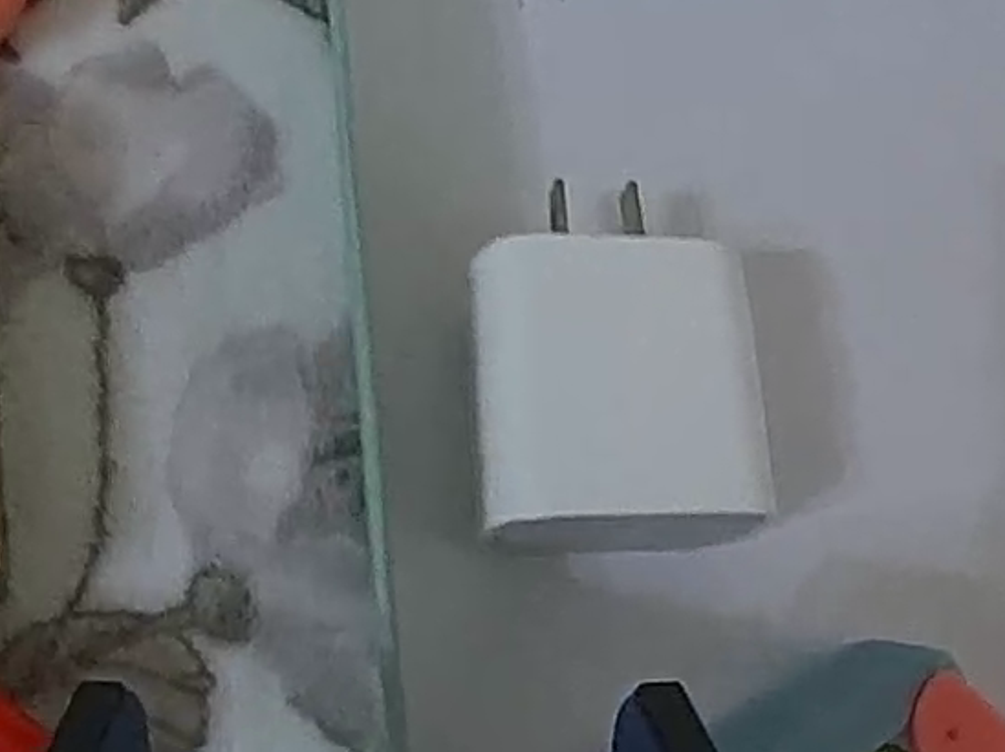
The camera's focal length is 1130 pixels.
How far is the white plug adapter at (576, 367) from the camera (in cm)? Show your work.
True size: about 4.0 cm
Opposite edges: (476, 373), (754, 359)
Apparent size = sqrt((754 - 476)^2 + (373 - 359)^2) = 278 px
Depth = focal length * true size / apparent size = 1130 * 4.0 / 278 = 16.3 cm
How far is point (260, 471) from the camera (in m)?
0.175
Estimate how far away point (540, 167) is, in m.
0.191
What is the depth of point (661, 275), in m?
0.157
